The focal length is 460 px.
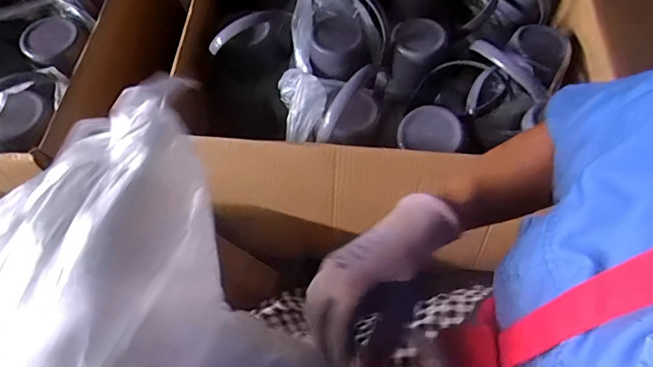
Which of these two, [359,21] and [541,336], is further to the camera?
[359,21]

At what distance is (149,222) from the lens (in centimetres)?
25.4

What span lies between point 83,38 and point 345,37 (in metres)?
0.450

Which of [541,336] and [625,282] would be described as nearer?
[625,282]

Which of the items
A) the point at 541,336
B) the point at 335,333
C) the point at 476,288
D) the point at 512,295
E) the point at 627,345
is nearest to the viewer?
the point at 627,345

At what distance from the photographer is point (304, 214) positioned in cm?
70.5

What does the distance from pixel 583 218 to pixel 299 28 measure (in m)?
0.554

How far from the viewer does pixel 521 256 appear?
30.6 cm

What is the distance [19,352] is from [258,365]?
133 millimetres

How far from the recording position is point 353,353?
0.342 meters

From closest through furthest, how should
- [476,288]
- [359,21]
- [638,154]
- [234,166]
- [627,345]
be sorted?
[627,345] → [638,154] → [476,288] → [234,166] → [359,21]

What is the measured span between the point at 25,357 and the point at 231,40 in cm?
58.7

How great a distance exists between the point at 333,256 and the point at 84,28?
699 mm

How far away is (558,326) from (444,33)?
23.15 inches

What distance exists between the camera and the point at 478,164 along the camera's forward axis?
0.411 meters

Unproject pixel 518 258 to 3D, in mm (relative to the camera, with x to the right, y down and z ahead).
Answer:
(129, 50, 308)

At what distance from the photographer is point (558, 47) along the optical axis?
74.8 cm

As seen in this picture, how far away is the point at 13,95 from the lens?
0.690 metres

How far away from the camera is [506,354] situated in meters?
0.295

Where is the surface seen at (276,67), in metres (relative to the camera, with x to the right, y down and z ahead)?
(-0.086, -0.200, 0.795)

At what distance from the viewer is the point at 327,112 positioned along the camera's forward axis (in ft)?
2.210

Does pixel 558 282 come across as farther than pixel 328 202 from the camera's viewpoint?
No

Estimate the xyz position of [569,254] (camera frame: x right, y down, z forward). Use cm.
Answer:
(14.3, 4.2, 27.0)
